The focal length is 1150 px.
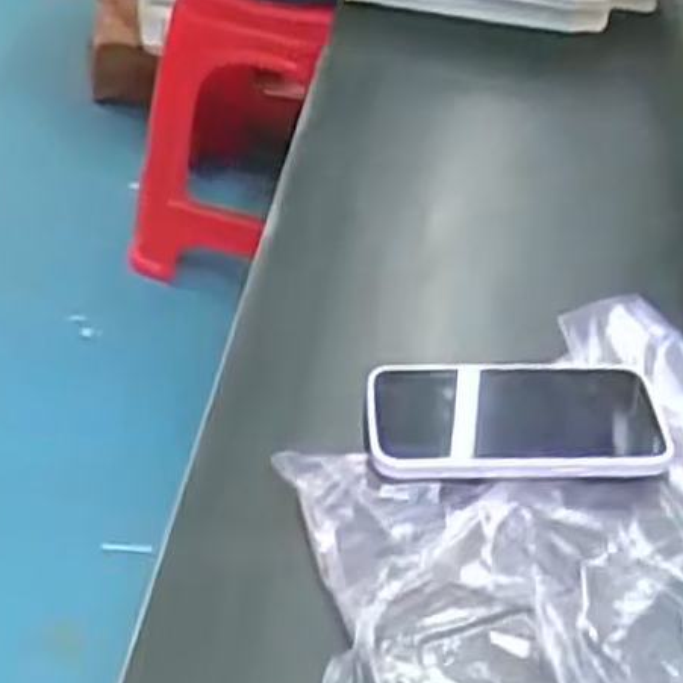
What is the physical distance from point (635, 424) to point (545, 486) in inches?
2.92

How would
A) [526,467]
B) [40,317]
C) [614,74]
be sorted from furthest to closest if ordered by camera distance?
[40,317]
[614,74]
[526,467]

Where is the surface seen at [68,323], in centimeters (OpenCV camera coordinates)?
(-40.6, -2.8, 172.8)

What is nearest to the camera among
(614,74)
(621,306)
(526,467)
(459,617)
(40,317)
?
(459,617)

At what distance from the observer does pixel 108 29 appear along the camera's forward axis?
2.039 m

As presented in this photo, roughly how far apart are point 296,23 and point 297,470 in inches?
40.56

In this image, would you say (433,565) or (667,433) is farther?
(667,433)

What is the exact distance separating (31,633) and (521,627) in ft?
3.817

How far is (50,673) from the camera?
149.5 centimetres

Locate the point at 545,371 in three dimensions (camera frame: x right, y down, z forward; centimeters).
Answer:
(10.9, 1.6, 61.3)

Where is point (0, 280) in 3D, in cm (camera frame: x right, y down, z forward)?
(-52.0, -9.3, 176.9)

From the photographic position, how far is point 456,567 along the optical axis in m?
0.523

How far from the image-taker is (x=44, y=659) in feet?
4.957

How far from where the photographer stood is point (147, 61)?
5.946 feet

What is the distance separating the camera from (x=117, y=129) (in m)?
1.991

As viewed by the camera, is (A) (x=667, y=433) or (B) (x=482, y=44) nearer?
(A) (x=667, y=433)

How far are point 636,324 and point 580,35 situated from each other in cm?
38.0

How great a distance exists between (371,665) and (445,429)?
0.464ft

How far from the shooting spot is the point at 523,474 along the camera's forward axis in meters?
0.562

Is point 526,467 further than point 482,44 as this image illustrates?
No

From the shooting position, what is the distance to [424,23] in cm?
93.1

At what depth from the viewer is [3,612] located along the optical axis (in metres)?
1.570

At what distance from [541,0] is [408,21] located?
110 millimetres
